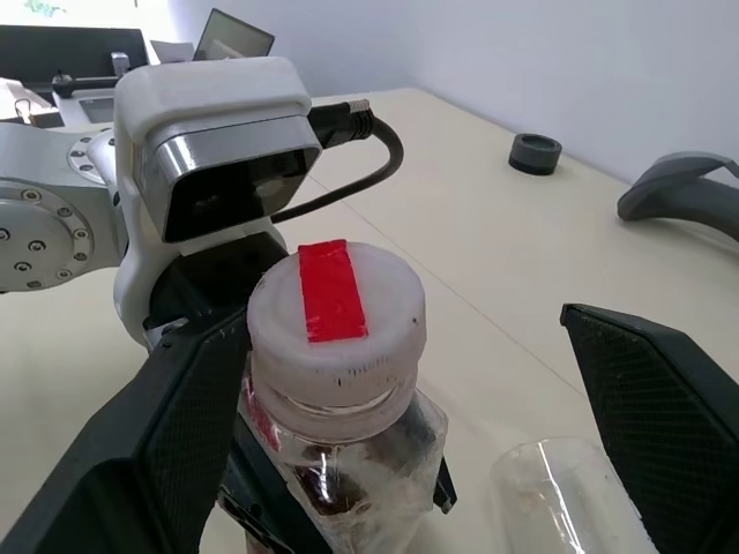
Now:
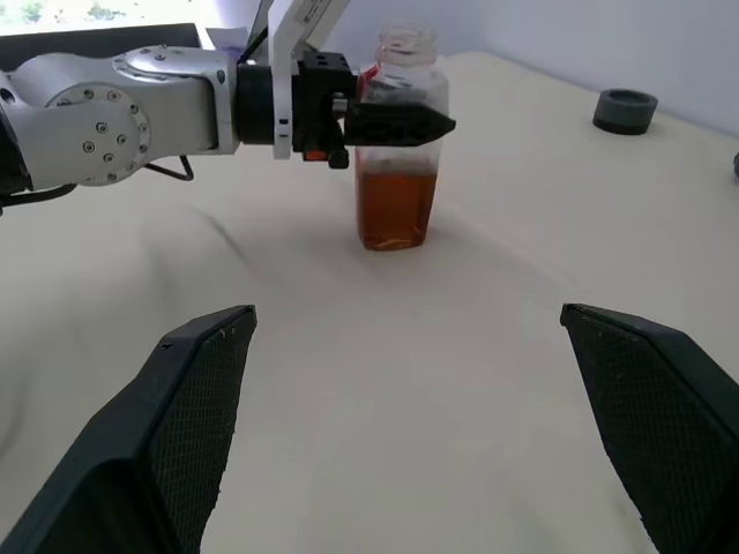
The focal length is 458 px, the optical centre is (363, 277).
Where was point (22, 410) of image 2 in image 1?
out of view
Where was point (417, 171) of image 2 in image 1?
moved
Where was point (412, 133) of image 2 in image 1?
moved
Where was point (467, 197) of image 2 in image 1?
[388, 228]
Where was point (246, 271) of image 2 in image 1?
hidden
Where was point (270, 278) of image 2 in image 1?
hidden
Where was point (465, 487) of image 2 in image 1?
hidden
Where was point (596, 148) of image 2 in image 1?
[509, 186]
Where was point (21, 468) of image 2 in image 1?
out of view
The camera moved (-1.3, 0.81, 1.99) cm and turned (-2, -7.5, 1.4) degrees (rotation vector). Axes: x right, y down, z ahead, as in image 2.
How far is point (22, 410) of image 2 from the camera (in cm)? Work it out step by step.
Same point in image 1: out of view, so can't triangulate
Depth by eye ≈ 24.8 cm
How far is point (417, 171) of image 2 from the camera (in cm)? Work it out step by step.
Same point in image 1: it moved, so can't triangulate
Depth by eye ≈ 31.0 cm
